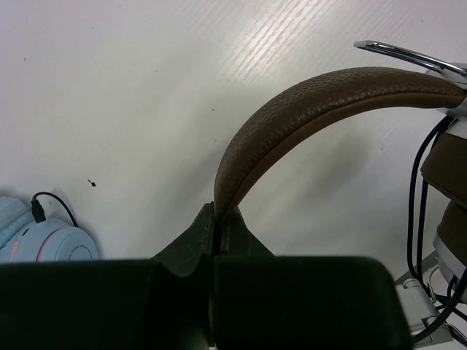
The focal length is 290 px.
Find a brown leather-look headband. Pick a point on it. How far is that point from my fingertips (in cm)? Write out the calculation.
Where the fingertips would meet: pixel (223, 210), depth ≈ 14.9 cm
Brown leather-look headband: pixel (326, 98), depth ≈ 10.0 cm
Forward = object depth − fingertip depth = 10.0 − 14.9 = -4.9 cm
Right of the fingertips ≈ 3.8 cm
Down from the fingertips ≈ -4.5 cm
Total distance = √(forward² + right² + down²) = √((-4.9)² + 3.8² + (-4.5)²) = 7.7 cm
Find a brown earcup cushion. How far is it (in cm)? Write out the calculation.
Pixel: (445, 165)
Edge pixels: (444, 133), (444, 194)
Size in the image = 194 − 133 = 61 px
Actual size ≈ 2.7 cm
Depth = focal length × actual size / size in the image = 290 × 2.7 / 61 = 12.8 cm
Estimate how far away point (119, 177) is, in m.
0.280
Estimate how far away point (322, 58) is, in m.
0.246
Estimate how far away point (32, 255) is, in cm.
23.3
